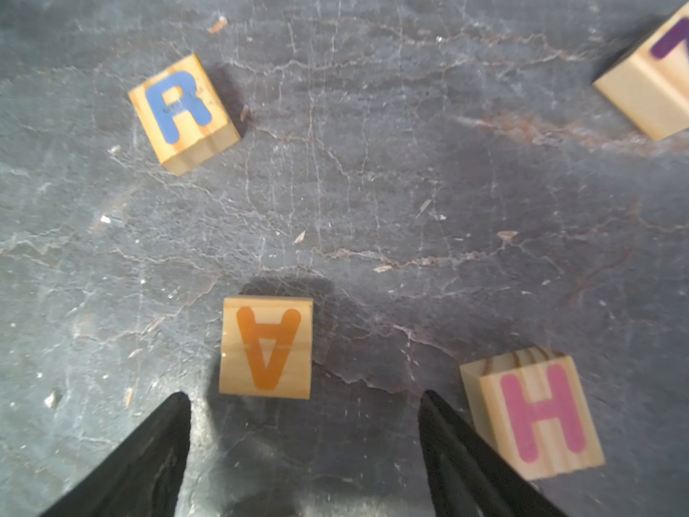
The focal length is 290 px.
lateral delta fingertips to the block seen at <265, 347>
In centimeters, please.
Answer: Something like 1.4 cm to the left.
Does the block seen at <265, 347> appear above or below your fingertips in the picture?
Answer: The block seen at <265, 347> appears above the fingertips in the picture.
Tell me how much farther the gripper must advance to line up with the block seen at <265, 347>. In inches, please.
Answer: Approximately 0.4 in.
